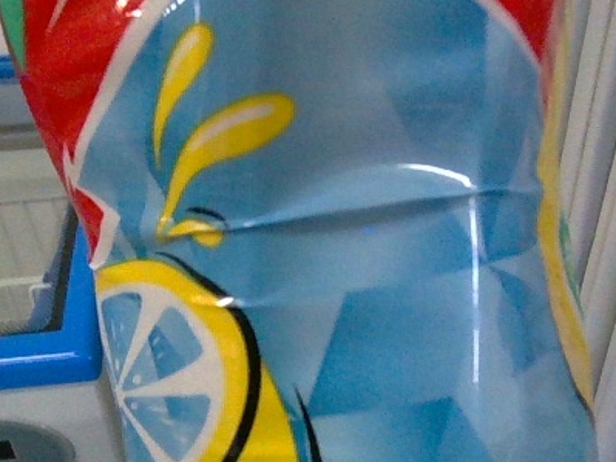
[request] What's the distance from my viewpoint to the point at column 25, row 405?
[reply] 41.6 cm, roughly.
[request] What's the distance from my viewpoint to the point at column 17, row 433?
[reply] 42.7 cm, roughly.
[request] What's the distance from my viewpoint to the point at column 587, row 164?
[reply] 49.4 cm, roughly.
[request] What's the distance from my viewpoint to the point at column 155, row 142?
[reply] 6.3 cm, roughly.
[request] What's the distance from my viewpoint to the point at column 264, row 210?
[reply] 6.2 cm, roughly.
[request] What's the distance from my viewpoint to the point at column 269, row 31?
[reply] 5.9 cm, roughly.
